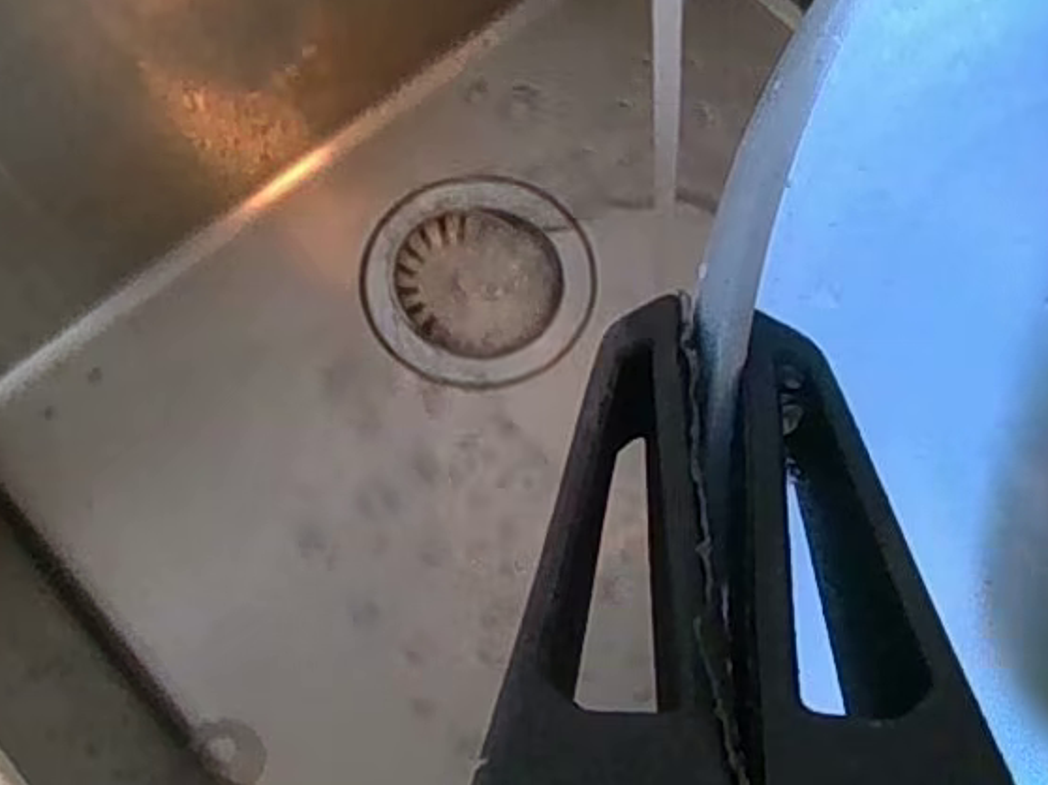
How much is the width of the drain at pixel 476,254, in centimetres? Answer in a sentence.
The span of the drain at pixel 476,254 from edge to edge is 11.6 cm.
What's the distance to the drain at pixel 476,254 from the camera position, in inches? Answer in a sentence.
Measured from the camera, the drain at pixel 476,254 is 24.5 in away.
